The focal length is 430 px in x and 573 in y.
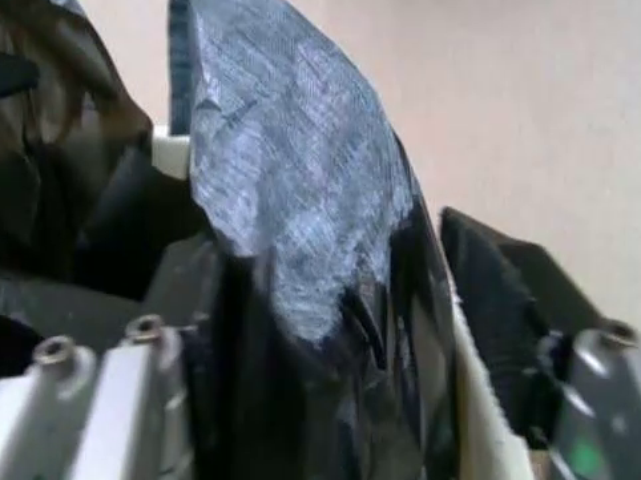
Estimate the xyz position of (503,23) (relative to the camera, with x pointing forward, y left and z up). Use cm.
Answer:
(36.5, -15.2, 13.6)

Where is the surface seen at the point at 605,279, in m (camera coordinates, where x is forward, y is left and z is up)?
(0.412, -0.263, -0.028)

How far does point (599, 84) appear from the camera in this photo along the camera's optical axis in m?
0.357

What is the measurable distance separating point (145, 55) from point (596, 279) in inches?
20.41

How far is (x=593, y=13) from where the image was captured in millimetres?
341

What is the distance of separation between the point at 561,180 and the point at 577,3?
11.2 cm

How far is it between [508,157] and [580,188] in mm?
62

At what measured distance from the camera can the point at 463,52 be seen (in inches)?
15.15

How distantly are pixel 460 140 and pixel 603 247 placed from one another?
0.145 m

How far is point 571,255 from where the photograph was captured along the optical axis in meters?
0.416

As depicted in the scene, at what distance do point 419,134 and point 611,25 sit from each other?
160mm

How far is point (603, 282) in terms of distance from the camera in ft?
1.359

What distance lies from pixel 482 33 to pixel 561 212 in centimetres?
14.3

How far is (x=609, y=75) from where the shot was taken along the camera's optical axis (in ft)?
1.156

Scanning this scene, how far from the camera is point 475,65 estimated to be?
0.385 m

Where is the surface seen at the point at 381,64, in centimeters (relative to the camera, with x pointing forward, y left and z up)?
(41.4, -5.7, 12.6)

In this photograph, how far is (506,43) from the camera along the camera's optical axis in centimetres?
37.0

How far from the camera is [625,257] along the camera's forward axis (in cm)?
39.9
